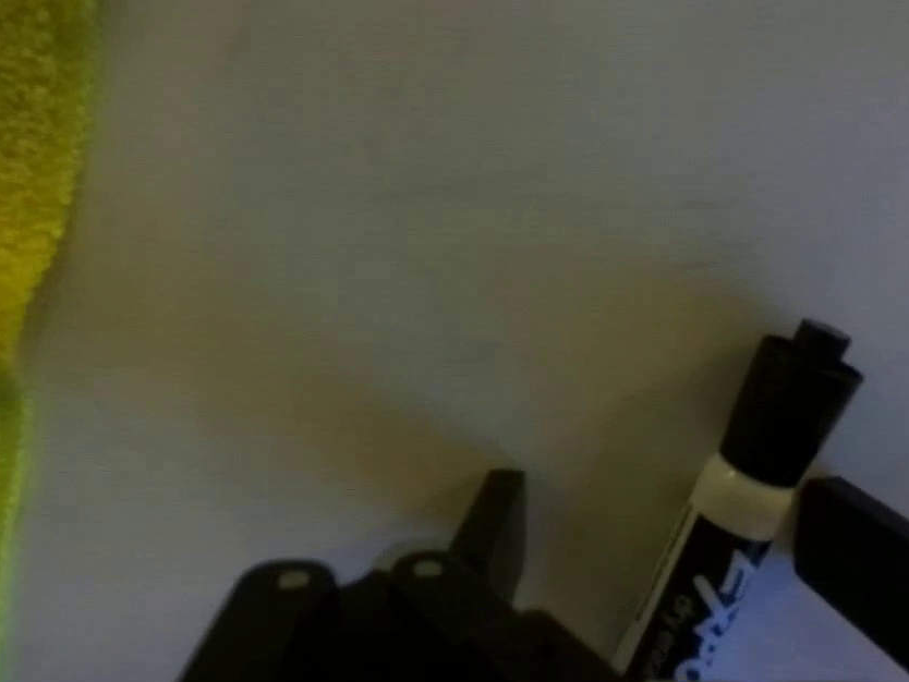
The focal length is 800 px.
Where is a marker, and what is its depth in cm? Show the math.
Pixel: (800, 379)
Edge pixels: (696, 484), (780, 528)
Span in the image = sqrt((780 - 696)^2 + (528 - 484)^2) = 95 px
Real span: about 1.7 cm
Depth = focal length * real span / span in the image = 800 * 1.7 / 95 = 14.3 cm
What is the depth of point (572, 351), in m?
0.15
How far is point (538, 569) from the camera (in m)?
0.17
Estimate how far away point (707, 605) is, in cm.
15.2
